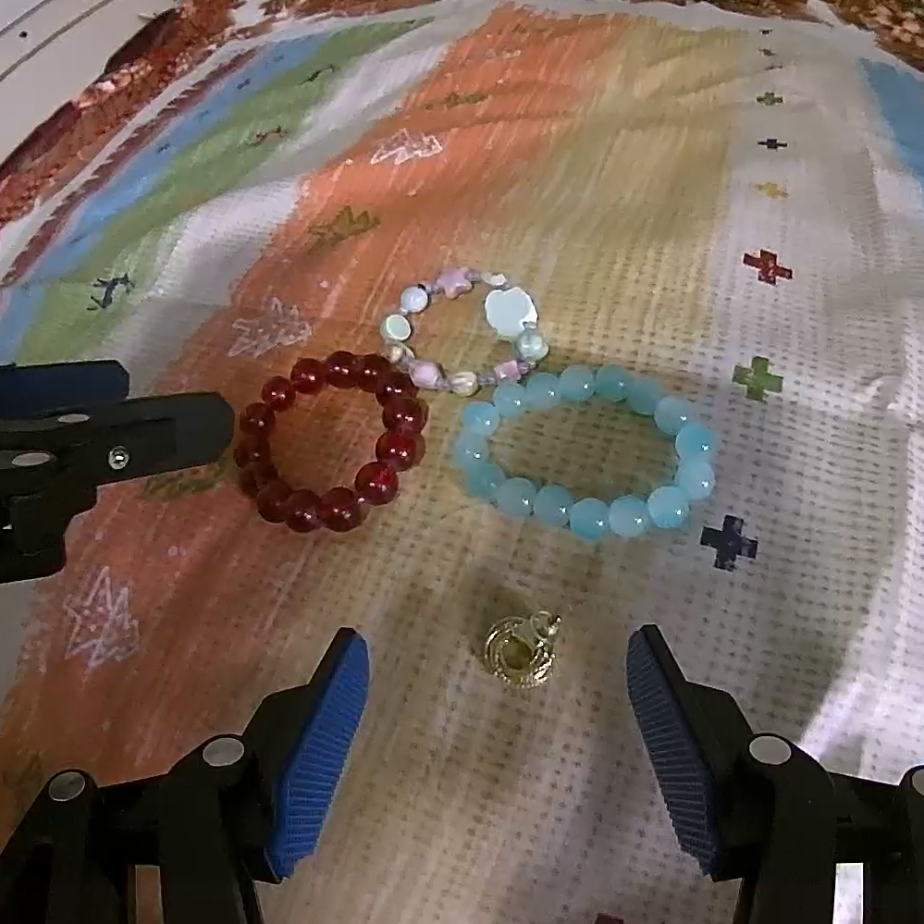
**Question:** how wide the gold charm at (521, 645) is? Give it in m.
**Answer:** approx. 0.018 metres

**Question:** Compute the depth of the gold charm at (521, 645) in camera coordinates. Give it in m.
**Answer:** approx. 0.148 metres

